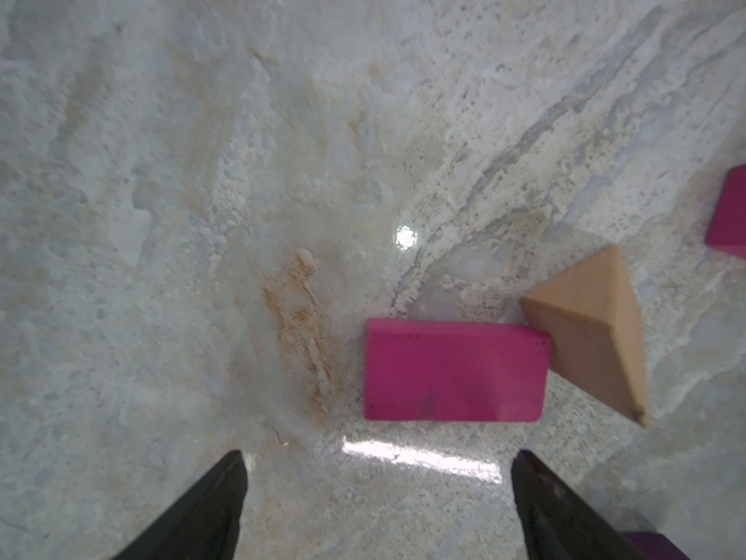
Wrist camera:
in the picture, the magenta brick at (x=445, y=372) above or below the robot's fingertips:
above
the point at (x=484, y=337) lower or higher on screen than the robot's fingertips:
higher
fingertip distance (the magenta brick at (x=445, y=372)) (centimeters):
3.2
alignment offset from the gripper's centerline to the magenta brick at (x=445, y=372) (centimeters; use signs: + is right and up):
(2.0, 2.0)
